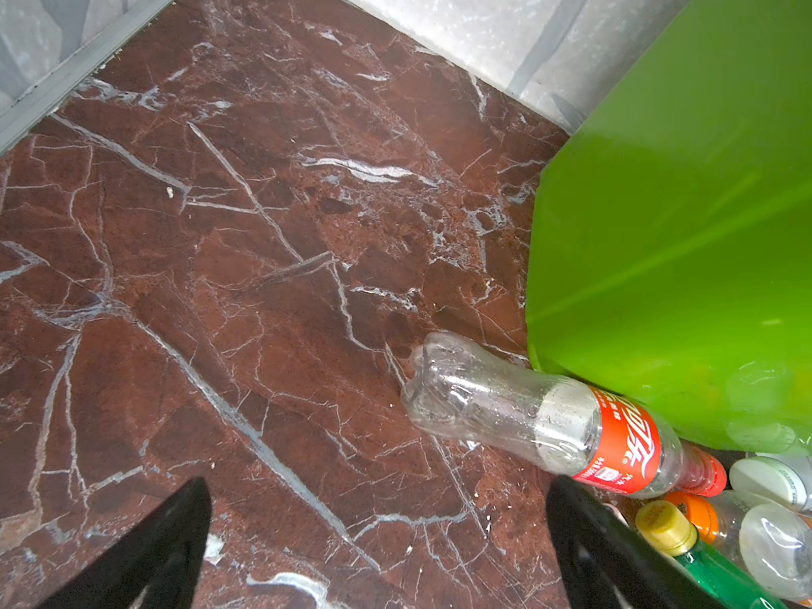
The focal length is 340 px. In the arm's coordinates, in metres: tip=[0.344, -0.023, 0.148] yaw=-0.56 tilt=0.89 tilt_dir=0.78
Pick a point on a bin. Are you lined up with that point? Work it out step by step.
Bin: at (711, 237)
Where the gripper would land, going straight down: (314, 475)
Offset right in the picture ~ 0.159 m
Offset up in the picture ~ 0.098 m
Picture right, in the arm's axes = (cos(yaw), sin(yaw)) = (cos(-0.56), sin(-0.56)) = (0.847, -0.531)
Picture up, in the arm's axes = (-sin(yaw), cos(yaw)) = (0.531, 0.847)
Move = offset right * picture right + offset up * picture up = 0.159 * (0.847, -0.531) + 0.098 * (0.531, 0.847) = (0.187, -0.001) m
Target = tip + move = (0.344, -0.023) + (0.187, -0.001) = (0.531, -0.024) m
Length of the move = sqrt(0.187**2 + (-0.001)**2) = 0.187 m
Lined up (within 0.02 m)? 0.187 >= 0.02, so no
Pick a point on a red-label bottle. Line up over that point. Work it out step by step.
Red-label bottle: at (542, 416)
Where the gripper would land, going straight down: (314, 475)
Offset right in the picture ~ 0.133 m
Offset up in the picture ~ 0.031 m
Picture right, in the arm's axes = (cos(yaw), sin(yaw)) = (cos(-0.56), sin(-0.56)) = (0.847, -0.531)
Picture up, in the arm's axes = (-sin(yaw), cos(yaw)) = (0.531, 0.847)
Move = offset right * picture right + offset up * picture up = 0.133 * (0.847, -0.531) + 0.031 * (0.531, 0.847) = (0.129, -0.044) m
Target = tip + move = (0.344, -0.023) + (0.129, -0.044) = (0.473, -0.067) m
Length of the move = sqrt(0.129**2 + (-0.044)**2) = 0.136 m
Lined up to begin with (within 0.02 m)? 0.136 >= 0.02, so no
